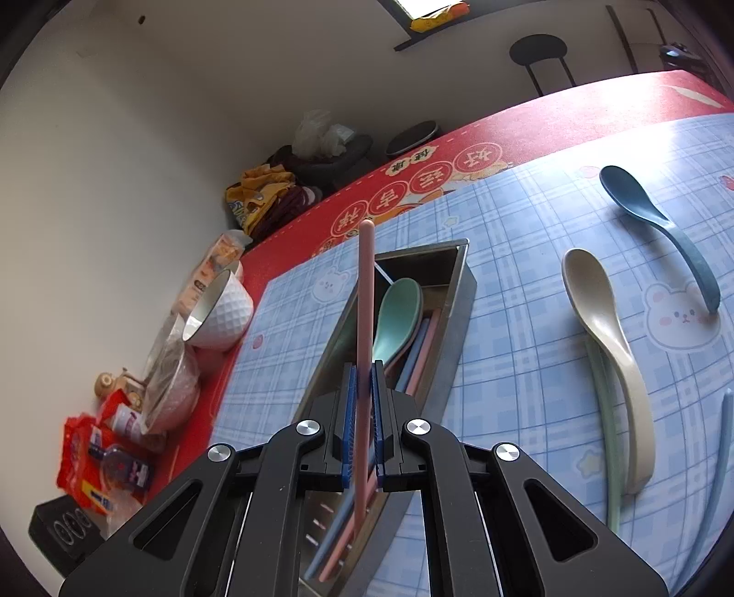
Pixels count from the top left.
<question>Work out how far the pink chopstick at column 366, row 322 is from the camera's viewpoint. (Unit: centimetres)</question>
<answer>Depth: 12.0 centimetres.</answer>
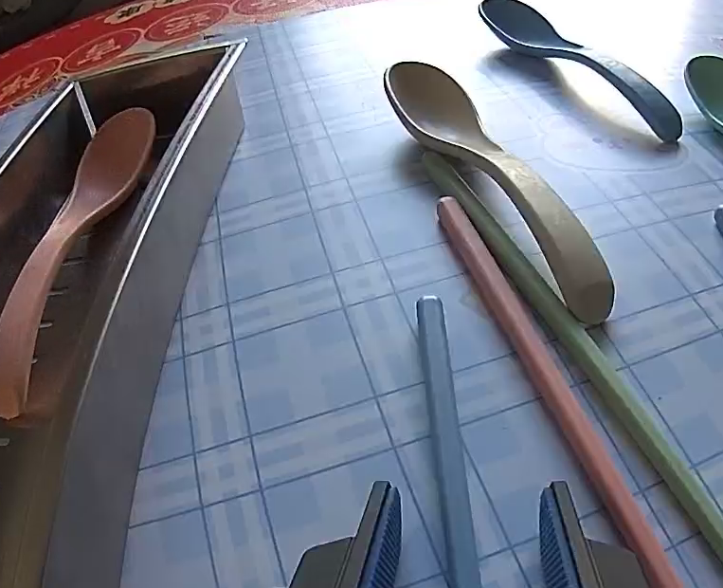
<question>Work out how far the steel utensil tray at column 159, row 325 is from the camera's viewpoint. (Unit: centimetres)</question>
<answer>Depth: 16.7 centimetres.</answer>
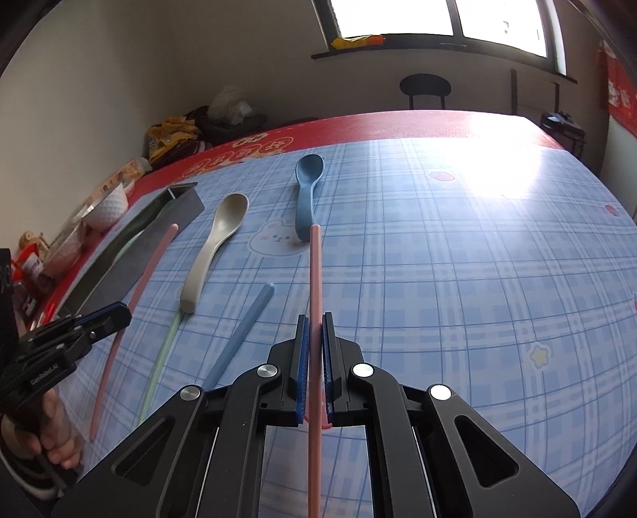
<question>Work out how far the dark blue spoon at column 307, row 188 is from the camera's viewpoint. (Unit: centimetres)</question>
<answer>Depth: 23.9 centimetres.</answer>
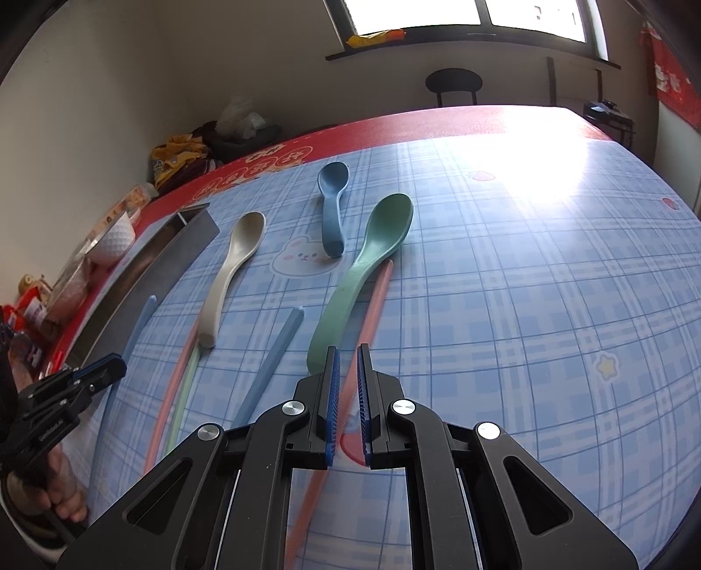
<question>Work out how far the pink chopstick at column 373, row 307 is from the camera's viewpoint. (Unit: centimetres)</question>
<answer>Depth: 16.0 centimetres.</answer>
